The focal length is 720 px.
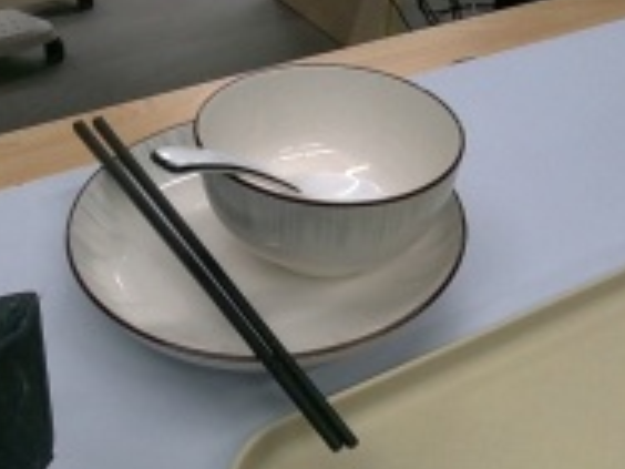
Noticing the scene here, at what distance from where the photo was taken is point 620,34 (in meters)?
0.564

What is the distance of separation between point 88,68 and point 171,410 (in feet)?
5.396

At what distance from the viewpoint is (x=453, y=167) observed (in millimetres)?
292

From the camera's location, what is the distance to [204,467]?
262mm

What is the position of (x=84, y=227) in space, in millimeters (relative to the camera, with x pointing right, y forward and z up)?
(-104, 326, 3)

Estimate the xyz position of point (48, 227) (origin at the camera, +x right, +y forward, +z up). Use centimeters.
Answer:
(-13.7, 36.8, 0.3)

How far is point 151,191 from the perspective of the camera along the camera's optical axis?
328 mm

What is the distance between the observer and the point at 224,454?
267mm

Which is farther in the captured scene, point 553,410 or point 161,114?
point 161,114

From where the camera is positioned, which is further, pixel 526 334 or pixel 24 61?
pixel 24 61

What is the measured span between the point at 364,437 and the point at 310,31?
179.7 centimetres

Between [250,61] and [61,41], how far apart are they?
478mm

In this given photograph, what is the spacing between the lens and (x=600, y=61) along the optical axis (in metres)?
0.530

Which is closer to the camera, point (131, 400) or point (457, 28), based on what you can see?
point (131, 400)

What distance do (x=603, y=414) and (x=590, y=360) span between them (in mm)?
27

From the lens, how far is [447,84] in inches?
19.53

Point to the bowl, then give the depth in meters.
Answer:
(330,164), 0.356 meters

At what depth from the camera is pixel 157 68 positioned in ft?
5.849
